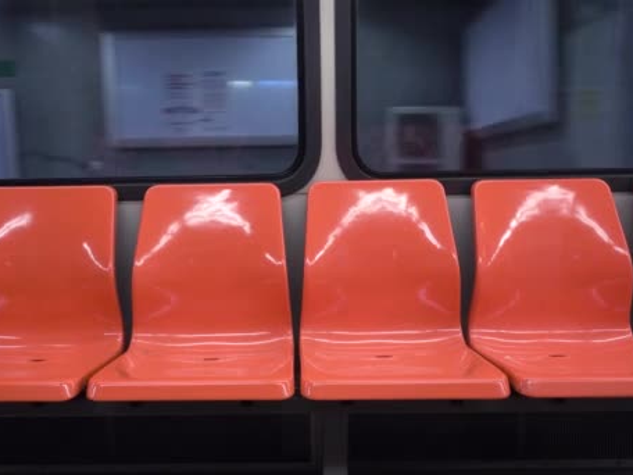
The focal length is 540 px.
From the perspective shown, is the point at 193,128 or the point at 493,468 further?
the point at 193,128

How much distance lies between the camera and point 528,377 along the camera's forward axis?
127 centimetres

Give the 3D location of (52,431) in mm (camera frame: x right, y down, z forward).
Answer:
(-914, 670, 1808)

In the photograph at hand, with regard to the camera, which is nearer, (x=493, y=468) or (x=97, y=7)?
(x=493, y=468)

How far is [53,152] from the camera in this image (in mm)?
2176

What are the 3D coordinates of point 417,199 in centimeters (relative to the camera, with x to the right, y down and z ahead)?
(31, -12, 170)

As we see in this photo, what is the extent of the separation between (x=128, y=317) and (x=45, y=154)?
837mm

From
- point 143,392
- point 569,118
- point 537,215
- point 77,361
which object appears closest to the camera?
point 143,392

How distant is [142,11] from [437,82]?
56.9 inches

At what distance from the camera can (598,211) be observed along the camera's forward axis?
1.73 meters

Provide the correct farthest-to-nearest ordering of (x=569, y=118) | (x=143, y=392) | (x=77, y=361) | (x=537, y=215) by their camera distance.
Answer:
(x=569, y=118) → (x=537, y=215) → (x=77, y=361) → (x=143, y=392)

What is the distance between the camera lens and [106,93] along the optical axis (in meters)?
2.33

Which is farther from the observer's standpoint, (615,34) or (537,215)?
(615,34)

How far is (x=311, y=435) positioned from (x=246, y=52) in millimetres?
1638

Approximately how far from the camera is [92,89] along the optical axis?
2.37 m

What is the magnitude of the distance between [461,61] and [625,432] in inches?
59.1

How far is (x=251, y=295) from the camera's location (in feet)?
5.30

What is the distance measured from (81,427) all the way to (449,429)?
4.12 feet

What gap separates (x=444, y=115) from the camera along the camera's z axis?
207 cm

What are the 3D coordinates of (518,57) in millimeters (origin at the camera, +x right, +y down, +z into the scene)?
(833, -745, 2292)

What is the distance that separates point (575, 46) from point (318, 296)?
4.72ft

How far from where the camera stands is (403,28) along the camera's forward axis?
2306 millimetres

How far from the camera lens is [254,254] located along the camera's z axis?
1.63 meters
